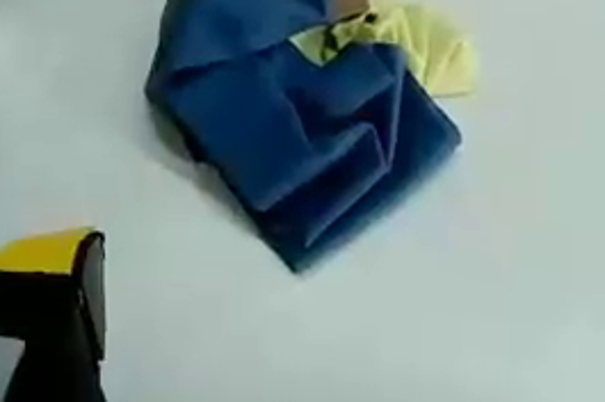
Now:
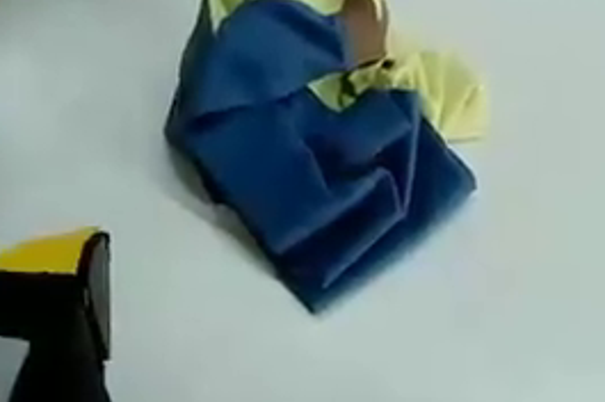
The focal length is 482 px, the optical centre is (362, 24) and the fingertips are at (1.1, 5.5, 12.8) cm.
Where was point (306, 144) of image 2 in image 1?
[288, 97]
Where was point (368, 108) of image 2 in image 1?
[351, 61]
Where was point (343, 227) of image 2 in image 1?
[326, 182]
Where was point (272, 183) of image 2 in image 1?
[253, 139]
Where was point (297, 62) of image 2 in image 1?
[279, 16]
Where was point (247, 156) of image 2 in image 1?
[227, 111]
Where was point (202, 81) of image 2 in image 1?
[181, 37]
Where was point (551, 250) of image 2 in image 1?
[539, 209]
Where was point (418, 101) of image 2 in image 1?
[402, 55]
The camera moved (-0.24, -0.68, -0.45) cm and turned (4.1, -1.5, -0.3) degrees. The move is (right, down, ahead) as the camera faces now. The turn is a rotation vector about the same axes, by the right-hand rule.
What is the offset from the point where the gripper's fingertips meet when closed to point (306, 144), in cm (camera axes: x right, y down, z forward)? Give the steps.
Same point in image 1: (288, 97)
Lens distortion: too large to triangulate
Estimated depth ~ 23.5 cm
Right of the camera ~ -2.8 cm
Down from the camera ~ 6.0 cm
Offset = (right, down, depth) - fingertips = (-2.8, 6.0, 23.5) - (1.1, 5.5, 12.8) = (-3.9, 0.5, 10.7) cm
Between the fingers? no
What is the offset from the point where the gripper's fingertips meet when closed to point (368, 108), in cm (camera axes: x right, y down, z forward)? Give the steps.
Same point in image 1: (351, 61)
Lens distortion: small
Corrected for the turn = (351, 61) rotated by (-4.1, 1.5, 0.3) degrees = (363, 96)
Parallax in y = 96 - 108 = -12 px
Pixels from centre = 96 - 24 = 72 px
Depth = (focal length * move down - pixels from centre * move ahead) / parallax = (482 * (-0.68) - 72 * (-0.45)) / (-12) = (-327.76 - (-32.4)) / (-12) = -295.36 / (-12) = 24.6 cm
Right of the camera = (x - centre x) * depth / focal length = (368 - 362) * 24.6 / 482 = 0.3 cm
Down from the camera = (y - centre y) * depth / focal length = (108 - 24) * 24.6 / 482 = 4.3 cm
Offset = (right, down, depth) - fingertips = (0.3, 4.3, 24.6) - (1.1, 5.5, 12.8) = (-0.8, -1.2, 11.8) cm
Between the fingers? no
